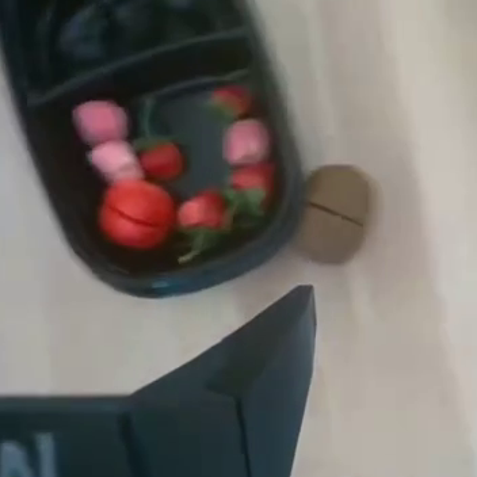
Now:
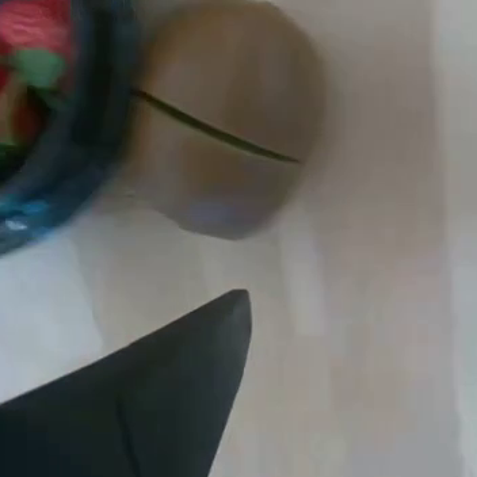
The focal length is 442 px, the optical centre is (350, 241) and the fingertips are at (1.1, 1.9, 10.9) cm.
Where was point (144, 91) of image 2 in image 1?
[308, 200]
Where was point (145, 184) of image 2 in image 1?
[303, 244]
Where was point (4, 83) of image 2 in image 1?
[229, 205]
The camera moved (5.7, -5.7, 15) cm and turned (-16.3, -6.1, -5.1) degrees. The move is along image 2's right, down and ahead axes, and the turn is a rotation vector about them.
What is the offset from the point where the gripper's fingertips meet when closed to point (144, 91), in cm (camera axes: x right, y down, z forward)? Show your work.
Same point in image 1: (308, 200)
Lens distortion: small
Without the rotation = (308, 200) rotated by (16.3, 6.1, 5.1) degrees = (364, 65)
Parallax in x = 364 - 144 = 220 px
Pixels from centre = 364 - 350 = 14 px
Depth = (focal length * move right - pixels from centre * move ahead) / parallax = (442 * 5.7 - 14 * 15) / 220 = (2519.4 - 210) / 220 = 2309.4 / 220 = 10.5 cm
Right of the camera = (x - centre x) * depth / focal length = (144 - 350) * 10.5 / 442 = -4.9 cm
Down from the camera = (y - centre y) * depth / focal length = (91 - 241) * 10.5 / 442 = -3.6 cm
From the fingertips = (right, down, depth) - fingertips = (-4.9, -3.6, 10.5) - (1.1, 1.9, 10.9) = (-6.0, -5.5, -0.4) cm
Between the fingers? no
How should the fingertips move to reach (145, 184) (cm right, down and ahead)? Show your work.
Same point in image 1: (303, 244)
Lens distortion: small
Without the rotation = (303, 244) rotated by (16.3, 6.1, 5.1) degrees = (355, 113)
Parallax in x = 355 - 145 = 210 px
Pixels from centre = 355 - 350 = 5 px
Depth = (focal length * move right - pixels from centre * move ahead) / parallax = (442 * 5.7 - 5 * 15) / 210 = (2519.4 - 75) / 210 = 2444.4 / 210 = 11.6 cm
Right of the camera = (x - centre x) * depth / focal length = (145 - 350) * 11.6 / 442 = -5.4 cm
Down from the camera = (y - centre y) * depth / focal length = (184 - 241) * 11.6 / 442 = -1.5 cm
From the fingertips = (right, down, depth) - fingertips = (-5.4, -1.5, 11.6) - (1.1, 1.9, 10.9) = (-6.5, -3.4, 0.7) cm
Between the fingers? no
